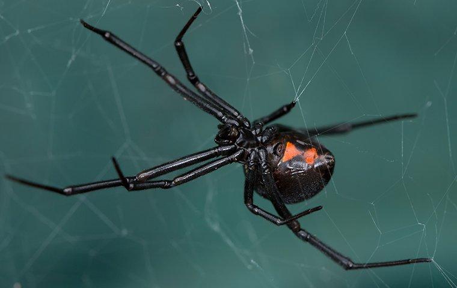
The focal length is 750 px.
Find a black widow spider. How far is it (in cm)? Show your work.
Position in the image: (250, 148)
Edge pixels: (82, 22), (430, 259)
Apparent span = √((430 − 82)² + (259 − 22)²) = 421 px
True span ≈ 3.8 cm
Depth = focal length × true span / apparent span = 750 × 3.8 / 421 = 6.8 cm
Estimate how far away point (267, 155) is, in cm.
6.8
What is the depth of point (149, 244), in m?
0.094
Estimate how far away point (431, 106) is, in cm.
8.9
